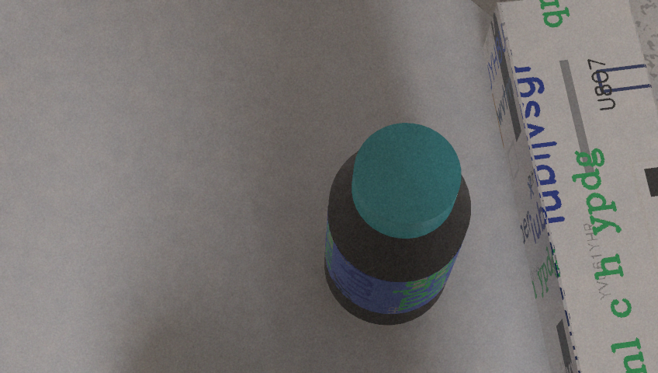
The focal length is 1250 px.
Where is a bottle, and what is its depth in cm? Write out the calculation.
Location: (396, 224)
Endpoints: (329, 197), (459, 249)
Size in pixels = sqrt((459 - 329)**2 + (249 - 197)**2) = 140 px
Real size ~ 4.1 cm
Depth = focal length * real size / size in pixels = 1250 * 4.1 / 140 = 36.6 cm
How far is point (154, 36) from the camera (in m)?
0.457
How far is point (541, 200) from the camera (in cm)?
39.9
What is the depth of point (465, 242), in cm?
43.2
